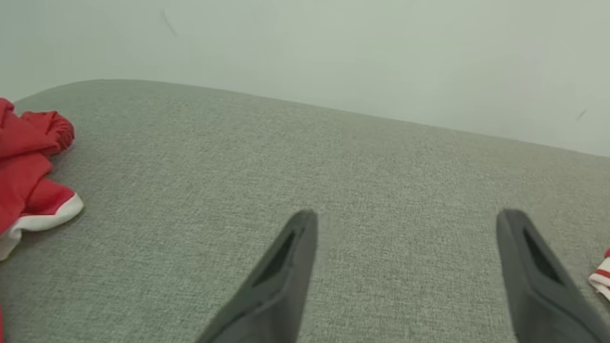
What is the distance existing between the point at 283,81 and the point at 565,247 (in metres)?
0.455

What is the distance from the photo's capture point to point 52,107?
1.381ft

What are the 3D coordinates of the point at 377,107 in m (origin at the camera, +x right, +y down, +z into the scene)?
(0.100, -0.088, 0.619)

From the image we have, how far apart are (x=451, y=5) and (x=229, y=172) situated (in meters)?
0.388

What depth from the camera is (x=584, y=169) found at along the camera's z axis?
1.209 ft

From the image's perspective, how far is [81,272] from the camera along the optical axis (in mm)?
236

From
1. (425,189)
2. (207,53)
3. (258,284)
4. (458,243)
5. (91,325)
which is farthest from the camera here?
(207,53)

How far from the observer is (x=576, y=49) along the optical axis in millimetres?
533

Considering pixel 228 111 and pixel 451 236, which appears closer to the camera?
pixel 451 236

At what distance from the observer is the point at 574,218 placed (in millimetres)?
285

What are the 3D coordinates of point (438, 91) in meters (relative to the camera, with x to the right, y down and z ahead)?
(0.180, -0.110, 0.593)

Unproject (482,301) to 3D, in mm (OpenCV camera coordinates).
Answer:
(92, 68, 217)

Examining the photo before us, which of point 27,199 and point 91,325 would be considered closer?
point 91,325

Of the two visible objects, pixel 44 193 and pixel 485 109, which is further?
pixel 485 109

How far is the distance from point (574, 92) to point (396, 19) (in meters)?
0.259

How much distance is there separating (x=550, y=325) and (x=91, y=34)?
703 mm

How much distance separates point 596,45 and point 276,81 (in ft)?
1.393

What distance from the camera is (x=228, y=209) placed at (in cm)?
28.0

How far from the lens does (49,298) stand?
0.729 ft

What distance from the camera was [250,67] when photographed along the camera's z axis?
634mm

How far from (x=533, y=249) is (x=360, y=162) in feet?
0.857

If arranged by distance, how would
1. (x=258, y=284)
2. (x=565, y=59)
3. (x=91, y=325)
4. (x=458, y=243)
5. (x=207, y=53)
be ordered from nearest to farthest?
(x=258, y=284) → (x=91, y=325) → (x=458, y=243) → (x=565, y=59) → (x=207, y=53)

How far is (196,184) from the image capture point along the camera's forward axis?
0.303m
